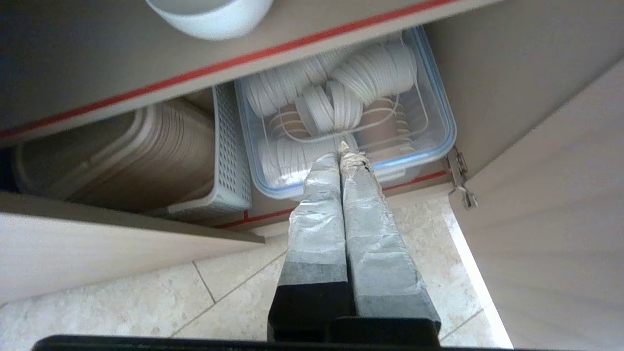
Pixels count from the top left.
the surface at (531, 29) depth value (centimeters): 26
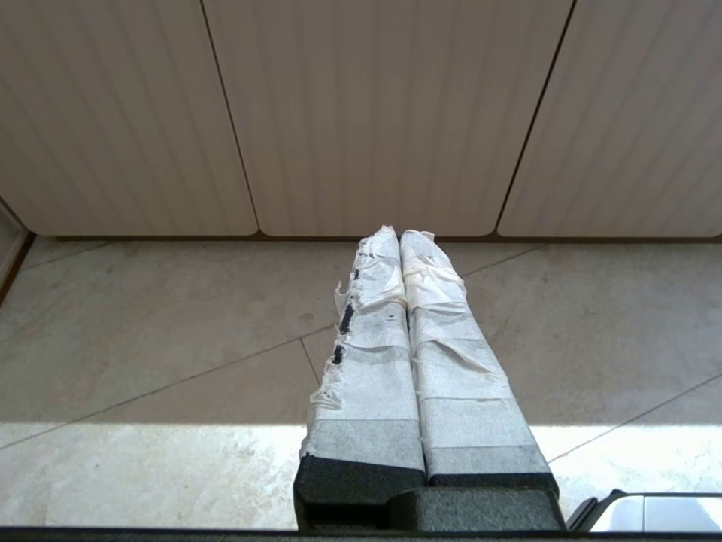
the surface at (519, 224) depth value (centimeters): 88
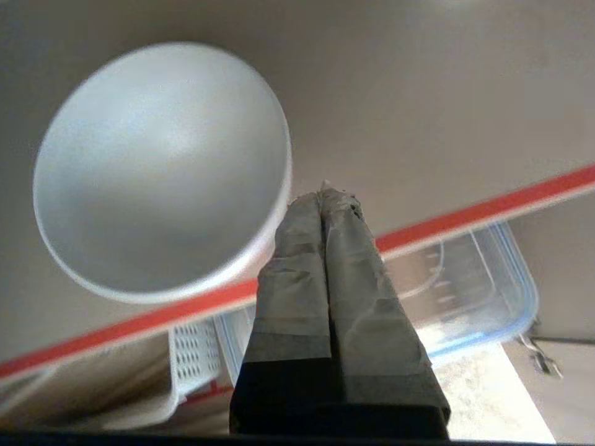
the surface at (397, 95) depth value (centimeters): 23
